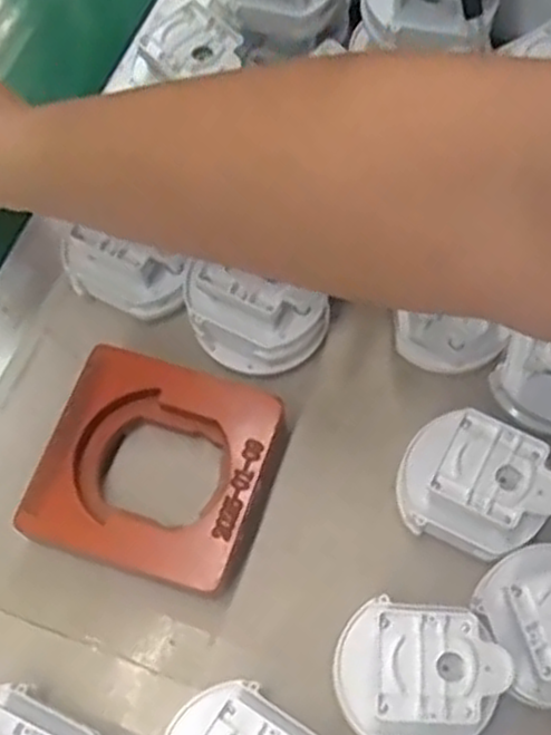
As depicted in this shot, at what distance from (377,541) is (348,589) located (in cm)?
2.8

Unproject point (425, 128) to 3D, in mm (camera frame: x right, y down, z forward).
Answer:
(50, -78, 282)

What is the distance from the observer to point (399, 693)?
0.324 metres

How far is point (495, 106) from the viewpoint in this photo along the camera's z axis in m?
0.274

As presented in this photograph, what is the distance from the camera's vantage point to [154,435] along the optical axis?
41.9 cm

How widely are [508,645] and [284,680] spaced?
103 mm

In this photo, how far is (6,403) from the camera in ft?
1.432

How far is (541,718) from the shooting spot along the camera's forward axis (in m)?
0.353

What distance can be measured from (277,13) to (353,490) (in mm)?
252

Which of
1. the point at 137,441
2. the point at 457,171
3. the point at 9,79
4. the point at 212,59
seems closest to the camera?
the point at 457,171

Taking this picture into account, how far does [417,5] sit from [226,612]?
1.033ft

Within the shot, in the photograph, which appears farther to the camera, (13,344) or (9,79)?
(9,79)

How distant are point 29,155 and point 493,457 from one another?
23.7 cm

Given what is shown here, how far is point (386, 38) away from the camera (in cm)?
44.6

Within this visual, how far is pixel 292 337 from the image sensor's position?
16.14 inches

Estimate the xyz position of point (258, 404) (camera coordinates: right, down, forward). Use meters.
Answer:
(-0.008, 0.018, 0.401)

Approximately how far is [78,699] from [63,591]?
50mm

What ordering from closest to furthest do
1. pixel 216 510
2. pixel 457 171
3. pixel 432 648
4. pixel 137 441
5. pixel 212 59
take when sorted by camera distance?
pixel 457 171 → pixel 432 648 → pixel 216 510 → pixel 137 441 → pixel 212 59

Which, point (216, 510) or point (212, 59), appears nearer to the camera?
point (216, 510)

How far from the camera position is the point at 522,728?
0.353 metres

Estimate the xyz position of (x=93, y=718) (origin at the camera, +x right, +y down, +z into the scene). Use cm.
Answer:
(-8.2, 15.8, 36.5)

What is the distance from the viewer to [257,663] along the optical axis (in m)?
0.377

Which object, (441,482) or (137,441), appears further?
(137,441)
